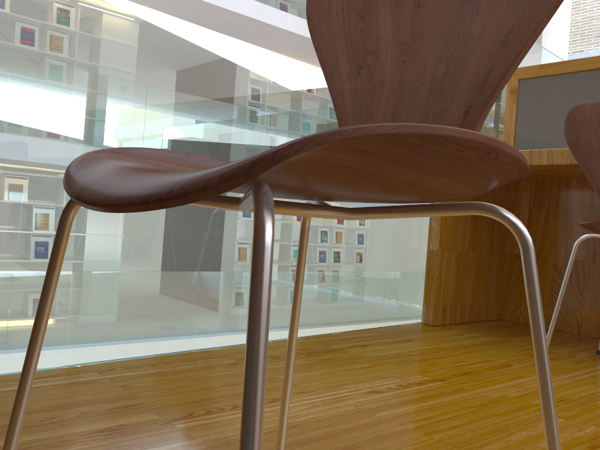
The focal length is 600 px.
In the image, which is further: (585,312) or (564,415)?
(585,312)

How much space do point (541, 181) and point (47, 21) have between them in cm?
181

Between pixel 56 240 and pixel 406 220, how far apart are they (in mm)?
1594

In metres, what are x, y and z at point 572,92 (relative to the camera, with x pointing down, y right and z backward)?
(-0.50, 1.03, -2.26)

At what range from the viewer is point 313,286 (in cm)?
174

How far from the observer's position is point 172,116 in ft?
4.49

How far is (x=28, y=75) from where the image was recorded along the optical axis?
114 centimetres

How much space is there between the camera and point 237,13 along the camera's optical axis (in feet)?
23.7

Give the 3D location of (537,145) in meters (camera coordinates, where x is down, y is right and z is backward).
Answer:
(-0.31, 0.94, -2.35)

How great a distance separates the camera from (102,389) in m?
1.10

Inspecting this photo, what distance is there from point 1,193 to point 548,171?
161cm

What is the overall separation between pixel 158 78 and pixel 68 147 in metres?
0.26

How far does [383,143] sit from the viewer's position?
1.18ft

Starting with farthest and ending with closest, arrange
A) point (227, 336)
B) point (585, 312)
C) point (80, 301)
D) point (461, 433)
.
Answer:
point (585, 312) > point (227, 336) > point (80, 301) > point (461, 433)

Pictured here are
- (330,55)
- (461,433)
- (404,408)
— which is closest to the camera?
(330,55)

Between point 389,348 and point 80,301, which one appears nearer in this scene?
point 80,301

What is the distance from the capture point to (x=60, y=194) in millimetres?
1198

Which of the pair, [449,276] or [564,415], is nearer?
[564,415]

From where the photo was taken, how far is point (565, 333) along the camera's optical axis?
215cm

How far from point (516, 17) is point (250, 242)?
1081 mm

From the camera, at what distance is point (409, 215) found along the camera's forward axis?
0.55 meters

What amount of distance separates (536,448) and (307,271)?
34.2 inches

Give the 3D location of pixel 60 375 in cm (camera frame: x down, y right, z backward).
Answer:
(29, -46, -117)
